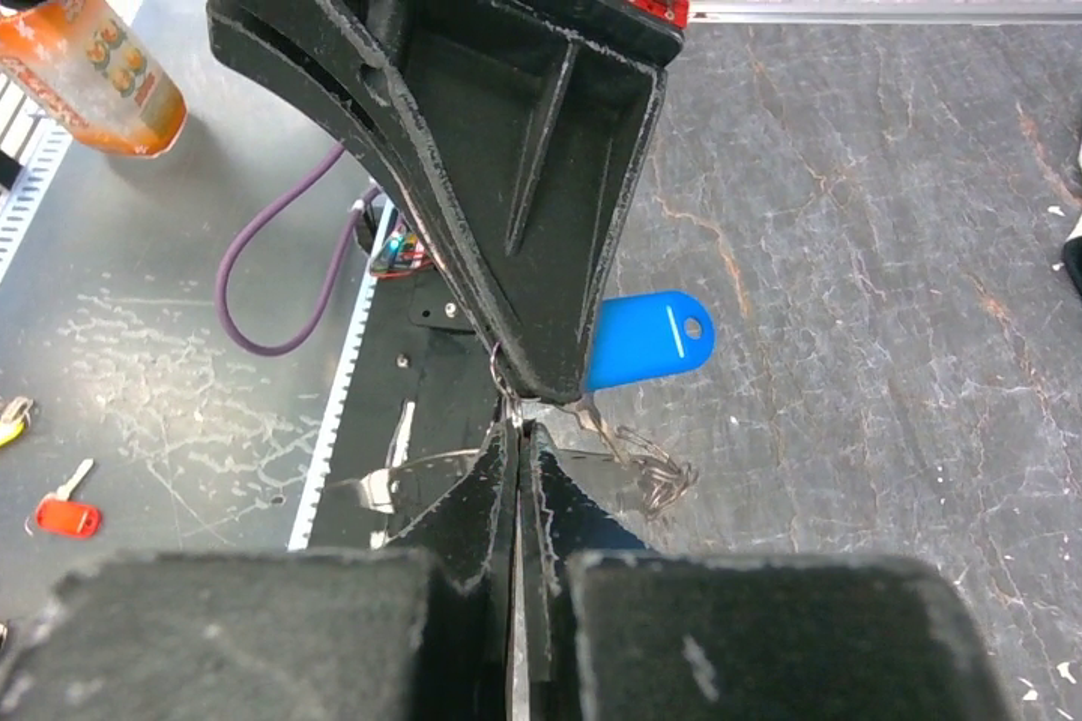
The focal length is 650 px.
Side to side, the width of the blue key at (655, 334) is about 21 mm.
